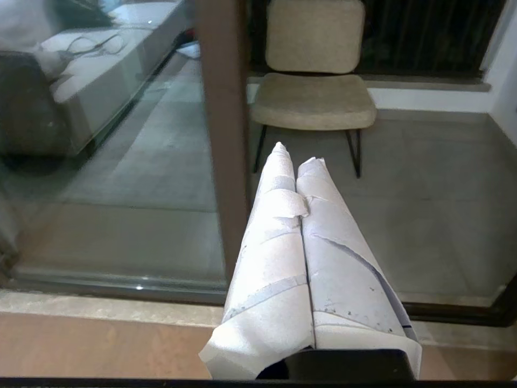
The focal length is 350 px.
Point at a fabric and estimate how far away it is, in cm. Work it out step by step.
Position in the image: (315, 26)
Edges: (267, 33), (361, 37)
Apparent size = sqrt((361 - 267)^2 + (37 - 33)^2) = 94 px
Real size ≈ 53.4 cm
Distance = focal length * real size / apparent size = 350 * 53.4 / 94 = 198.8 cm
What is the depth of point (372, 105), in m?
1.739
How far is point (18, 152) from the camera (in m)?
0.931
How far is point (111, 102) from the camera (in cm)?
80.9
